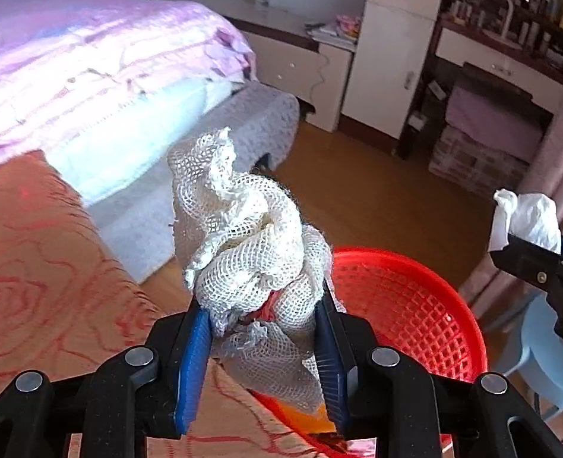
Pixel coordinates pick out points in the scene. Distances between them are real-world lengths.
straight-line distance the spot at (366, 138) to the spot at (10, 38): 1.384 meters
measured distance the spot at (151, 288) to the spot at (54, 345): 0.764 meters
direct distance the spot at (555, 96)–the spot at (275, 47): 1.173 meters
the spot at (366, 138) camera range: 1.542 meters
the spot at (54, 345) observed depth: 0.183 meters
